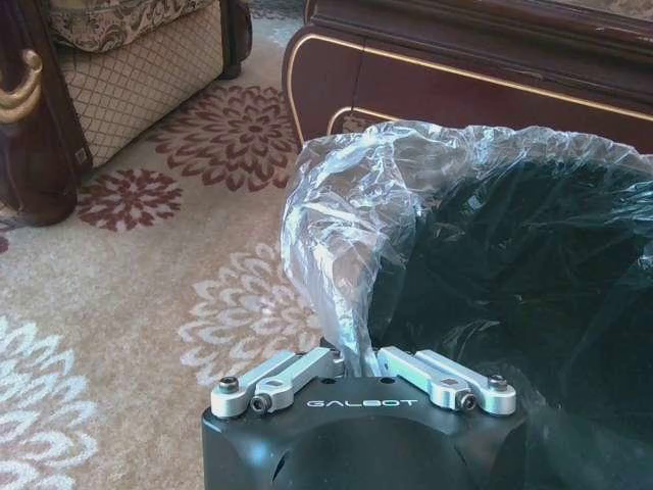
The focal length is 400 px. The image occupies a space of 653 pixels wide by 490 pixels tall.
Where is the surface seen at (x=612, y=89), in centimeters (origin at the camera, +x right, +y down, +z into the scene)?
(37.1, -21.3, 52.2)

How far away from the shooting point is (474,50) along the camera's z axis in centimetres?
54.0

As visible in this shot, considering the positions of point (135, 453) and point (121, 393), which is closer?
point (135, 453)

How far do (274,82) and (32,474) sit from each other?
1.29 meters

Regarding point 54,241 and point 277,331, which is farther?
point 54,241

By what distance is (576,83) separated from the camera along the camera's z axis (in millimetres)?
531

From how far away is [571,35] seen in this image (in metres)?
0.49

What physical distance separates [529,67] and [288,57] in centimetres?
35.2

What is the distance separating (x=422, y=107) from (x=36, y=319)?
28.25 inches

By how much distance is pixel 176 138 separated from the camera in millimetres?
1106

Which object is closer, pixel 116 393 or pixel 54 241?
pixel 116 393

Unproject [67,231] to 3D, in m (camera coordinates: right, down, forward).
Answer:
(-0.532, -0.042, 0.815)

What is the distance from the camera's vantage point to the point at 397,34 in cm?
55.6

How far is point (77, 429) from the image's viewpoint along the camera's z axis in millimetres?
557

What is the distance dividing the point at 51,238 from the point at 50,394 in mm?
348

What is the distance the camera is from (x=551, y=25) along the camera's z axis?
0.48 m

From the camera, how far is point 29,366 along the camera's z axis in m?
0.61
